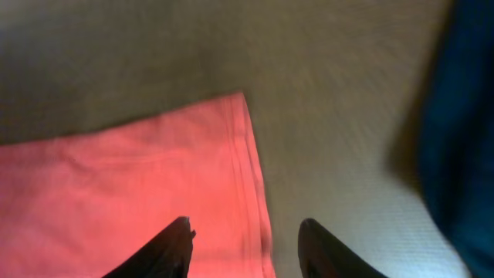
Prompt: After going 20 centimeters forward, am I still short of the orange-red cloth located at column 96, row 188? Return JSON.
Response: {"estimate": false}

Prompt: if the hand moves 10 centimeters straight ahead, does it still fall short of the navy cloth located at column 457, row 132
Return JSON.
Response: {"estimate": false}

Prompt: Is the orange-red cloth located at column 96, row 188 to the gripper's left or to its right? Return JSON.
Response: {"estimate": "left"}

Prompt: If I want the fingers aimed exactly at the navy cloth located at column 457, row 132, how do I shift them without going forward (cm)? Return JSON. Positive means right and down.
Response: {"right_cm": 13.0, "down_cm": -1.1}

